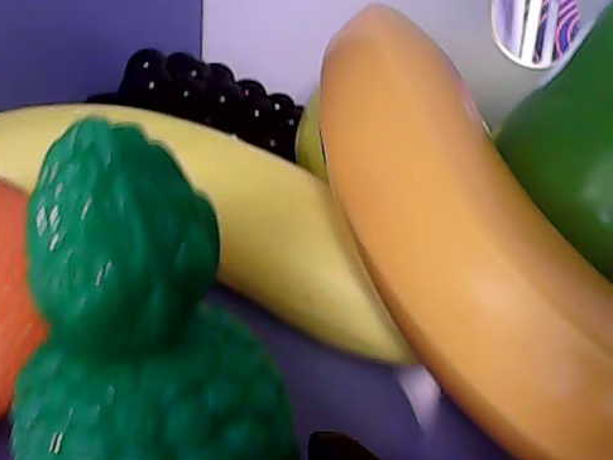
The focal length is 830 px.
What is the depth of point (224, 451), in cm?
10.7
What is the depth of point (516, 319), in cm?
13.6
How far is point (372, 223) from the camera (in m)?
0.158
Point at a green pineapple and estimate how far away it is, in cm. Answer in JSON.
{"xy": [152, 418], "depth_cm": 10.5}
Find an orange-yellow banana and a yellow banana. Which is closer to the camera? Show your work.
Orange-yellow banana: pixel (449, 253), depth ≈ 14.5 cm
Yellow banana: pixel (272, 242), depth ≈ 18.0 cm
Comparison: 14.5 < 18.0
Closer to the camera: orange-yellow banana
